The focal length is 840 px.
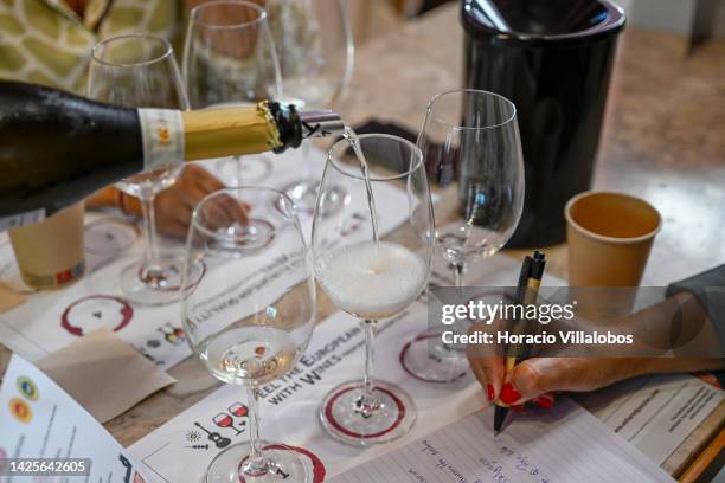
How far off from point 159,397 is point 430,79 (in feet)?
2.35

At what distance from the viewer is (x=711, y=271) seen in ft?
2.66

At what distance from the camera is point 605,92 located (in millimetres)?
904

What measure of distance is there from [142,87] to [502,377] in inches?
17.4

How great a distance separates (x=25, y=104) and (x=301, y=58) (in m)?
0.44

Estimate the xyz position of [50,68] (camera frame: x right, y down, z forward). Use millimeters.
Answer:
(-494, -274, 1333)

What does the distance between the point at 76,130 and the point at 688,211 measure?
72cm

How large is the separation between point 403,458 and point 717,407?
11.3 inches

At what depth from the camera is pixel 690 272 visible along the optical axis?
0.92m

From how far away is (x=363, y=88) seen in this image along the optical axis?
1.26m

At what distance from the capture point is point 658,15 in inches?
55.9

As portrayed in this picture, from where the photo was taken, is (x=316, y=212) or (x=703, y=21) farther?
(x=703, y=21)

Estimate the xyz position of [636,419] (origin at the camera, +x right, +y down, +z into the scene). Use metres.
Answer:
(0.24, 0.16, 0.73)

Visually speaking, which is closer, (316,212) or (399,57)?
(316,212)

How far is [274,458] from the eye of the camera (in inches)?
27.3

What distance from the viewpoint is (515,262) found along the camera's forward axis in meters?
0.93

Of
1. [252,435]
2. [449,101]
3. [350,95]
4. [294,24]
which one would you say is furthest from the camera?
[350,95]

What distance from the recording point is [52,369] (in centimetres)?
77

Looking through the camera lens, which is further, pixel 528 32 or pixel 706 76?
pixel 706 76

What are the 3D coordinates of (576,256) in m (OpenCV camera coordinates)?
(0.21, 0.01, 0.84)

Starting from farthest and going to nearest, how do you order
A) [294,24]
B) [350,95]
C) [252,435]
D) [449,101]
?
[350,95] > [294,24] > [449,101] > [252,435]

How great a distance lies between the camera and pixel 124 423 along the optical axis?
0.73 meters

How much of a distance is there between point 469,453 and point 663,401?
0.19m
